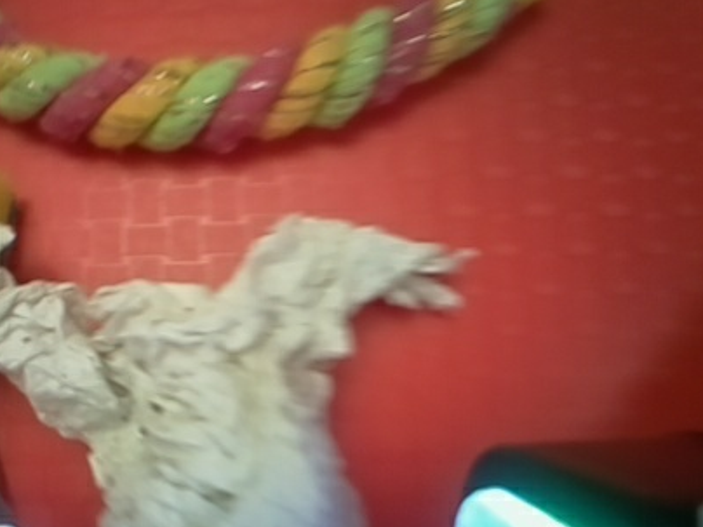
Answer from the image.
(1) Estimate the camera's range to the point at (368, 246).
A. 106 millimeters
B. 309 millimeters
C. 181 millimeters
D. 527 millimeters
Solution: A
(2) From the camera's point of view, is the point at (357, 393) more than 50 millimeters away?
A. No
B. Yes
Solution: B
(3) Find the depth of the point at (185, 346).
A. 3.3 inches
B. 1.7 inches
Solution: A
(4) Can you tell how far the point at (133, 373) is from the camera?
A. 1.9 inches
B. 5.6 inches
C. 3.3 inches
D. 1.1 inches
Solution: C
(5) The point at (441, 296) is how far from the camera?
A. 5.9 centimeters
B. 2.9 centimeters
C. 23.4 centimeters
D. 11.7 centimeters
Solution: D
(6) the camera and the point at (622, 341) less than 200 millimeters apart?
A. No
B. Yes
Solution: B
